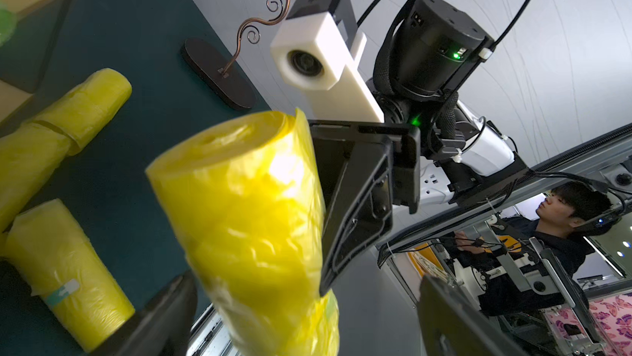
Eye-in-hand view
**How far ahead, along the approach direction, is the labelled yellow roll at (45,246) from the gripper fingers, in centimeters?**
11.2 cm.

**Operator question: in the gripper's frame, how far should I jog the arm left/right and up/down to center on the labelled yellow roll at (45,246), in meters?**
Left: 0.247 m, down: 0.099 m.

